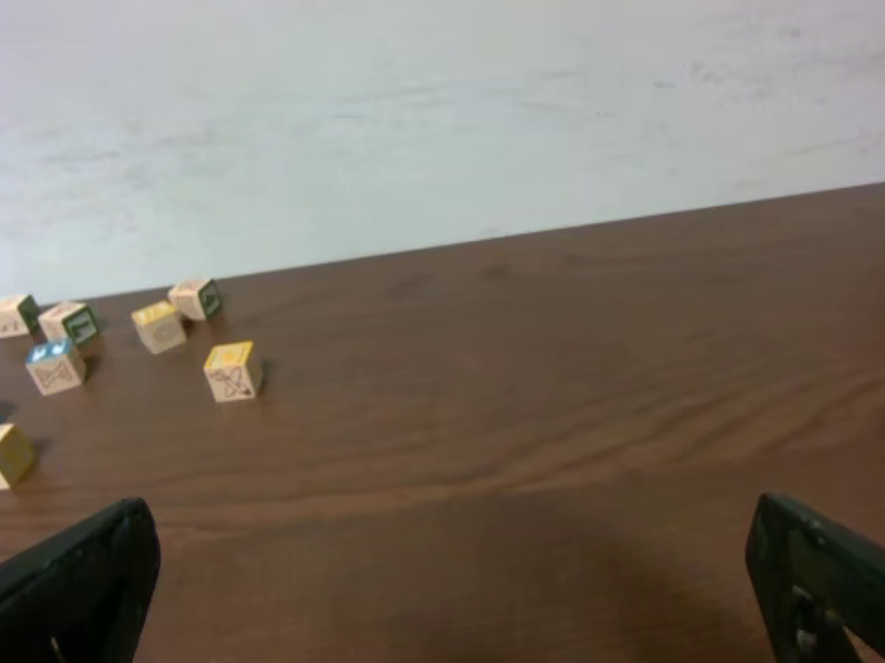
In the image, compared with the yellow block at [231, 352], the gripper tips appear lower.
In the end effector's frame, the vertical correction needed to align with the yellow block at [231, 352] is 12.0 cm down.
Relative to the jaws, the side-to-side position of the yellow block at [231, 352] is 15.0 cm left.
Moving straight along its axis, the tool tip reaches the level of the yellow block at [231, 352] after 30.6 cm.
